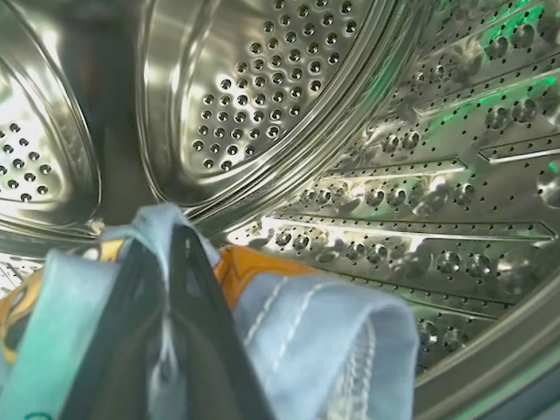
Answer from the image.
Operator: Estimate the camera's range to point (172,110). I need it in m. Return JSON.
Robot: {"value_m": 0.351}
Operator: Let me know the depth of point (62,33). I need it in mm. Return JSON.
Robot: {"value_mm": 281}
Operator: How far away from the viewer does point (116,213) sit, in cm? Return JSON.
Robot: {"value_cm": 40.1}
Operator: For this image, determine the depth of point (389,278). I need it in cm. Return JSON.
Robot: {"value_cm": 31.6}
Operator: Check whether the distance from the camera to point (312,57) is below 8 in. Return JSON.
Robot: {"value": false}
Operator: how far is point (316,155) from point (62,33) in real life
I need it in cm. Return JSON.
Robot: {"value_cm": 23.6}
